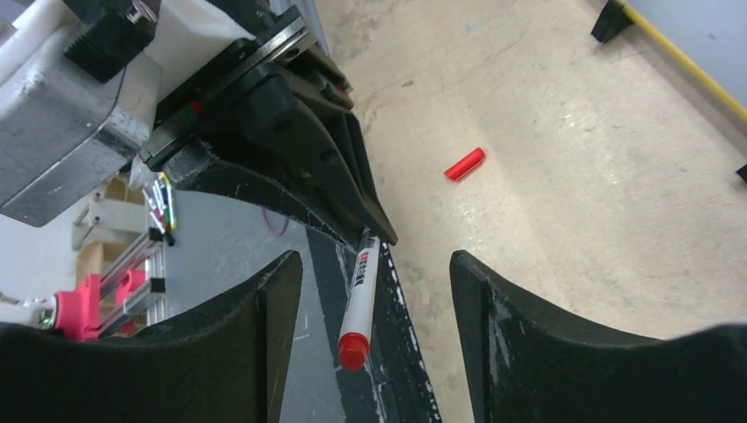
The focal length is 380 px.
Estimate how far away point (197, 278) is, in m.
0.654
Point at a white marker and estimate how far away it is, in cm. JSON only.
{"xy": [353, 344], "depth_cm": 12.6}
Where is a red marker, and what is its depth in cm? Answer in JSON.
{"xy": [473, 159], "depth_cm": 36.1}
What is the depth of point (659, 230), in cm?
26.8
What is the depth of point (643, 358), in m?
0.044
